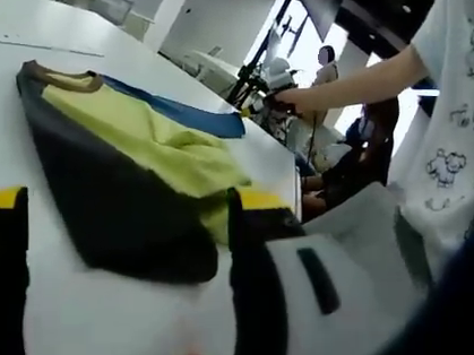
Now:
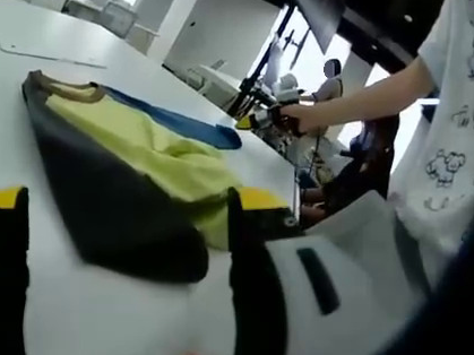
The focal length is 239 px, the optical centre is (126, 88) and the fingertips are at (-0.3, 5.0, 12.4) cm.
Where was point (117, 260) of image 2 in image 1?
[118, 262]
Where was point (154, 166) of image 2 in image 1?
[157, 160]
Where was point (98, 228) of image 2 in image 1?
[100, 230]
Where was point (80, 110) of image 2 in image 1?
[78, 101]
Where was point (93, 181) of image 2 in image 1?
[93, 179]
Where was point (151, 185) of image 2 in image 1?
[155, 181]
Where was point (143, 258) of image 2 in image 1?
[148, 259]
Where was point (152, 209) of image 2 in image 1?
[157, 206]
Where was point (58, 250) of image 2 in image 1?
[59, 251]
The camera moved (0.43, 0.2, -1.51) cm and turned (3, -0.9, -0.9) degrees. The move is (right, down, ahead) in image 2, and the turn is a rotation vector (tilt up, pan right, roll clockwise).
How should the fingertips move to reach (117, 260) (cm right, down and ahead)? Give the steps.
Same point in image 1: (118, 262)
Lens distortion: large, but it mostly cancels out here
With the camera's turn undone = (118, 262) rotated by (-3, 0.9, 0.9) degrees = (119, 282)
Shift in y = 282 - 260 = 22 px
Pixels from centre = 282 - 88 = 194 px
Depth = (focal length × move down - pixels from centre × move ahead) / shift = (239 × 0.2 - 194 × (-1.51)) / 22 = (47.8 - (-292.94)) / 22 = 340.74 / 22 = 15.5 cm
Right of the camera ≈ -0.7 cm
Down from the camera ≈ 13.9 cm
Offset = (right, down, depth) - fingertips = (-0.7, 13.9, 15.5) - (-0.3, 5.0, 12.4) = (-0.4, 8.9, 3.1) cm
Between the fingers? no
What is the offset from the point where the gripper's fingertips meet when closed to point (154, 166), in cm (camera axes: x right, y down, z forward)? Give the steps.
Same point in image 1: (157, 160)
Lens distortion: small
With the camera's turn undone = (157, 160) rotated by (-3, 0.9, 0.9) degrees = (160, 175)
Shift in y = 175 - 166 = 9 px, too small to triangulate
Depth ≈ 25.1 cm
Right of the camera ≈ 3.1 cm
Down from the camera ≈ 8.6 cm
Offset = (right, down, depth) - fingertips = (3.1, 8.6, 25.1) - (-0.3, 5.0, 12.4) = (3.4, 3.6, 12.7) cm
Between the fingers? no
